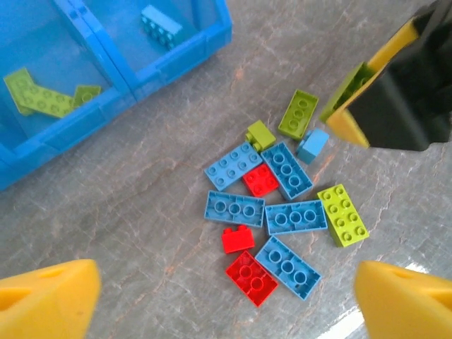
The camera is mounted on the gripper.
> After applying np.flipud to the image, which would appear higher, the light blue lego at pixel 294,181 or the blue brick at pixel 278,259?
the blue brick
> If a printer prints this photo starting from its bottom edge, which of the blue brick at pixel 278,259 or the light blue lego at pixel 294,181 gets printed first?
the blue brick
